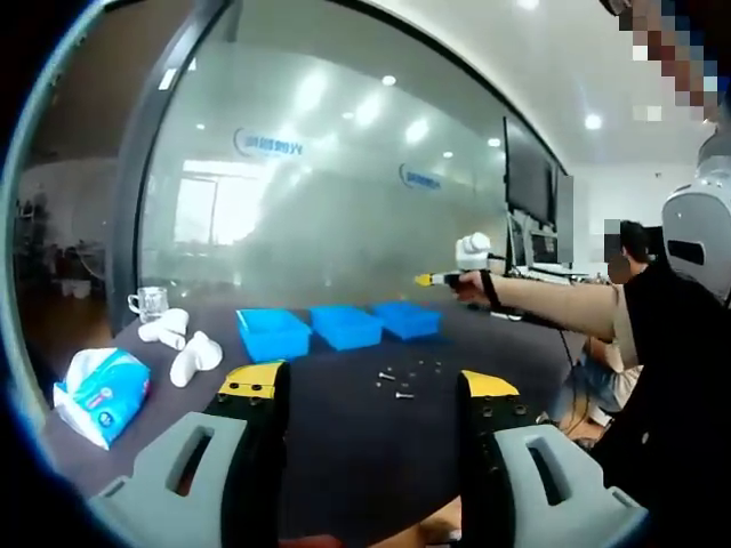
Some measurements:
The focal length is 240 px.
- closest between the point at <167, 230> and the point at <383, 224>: point at <167, 230>
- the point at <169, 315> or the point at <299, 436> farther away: point at <169, 315>
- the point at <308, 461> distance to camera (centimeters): 16.9
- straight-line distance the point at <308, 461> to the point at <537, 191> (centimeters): 123.0
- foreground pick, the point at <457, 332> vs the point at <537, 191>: point at <457, 332>
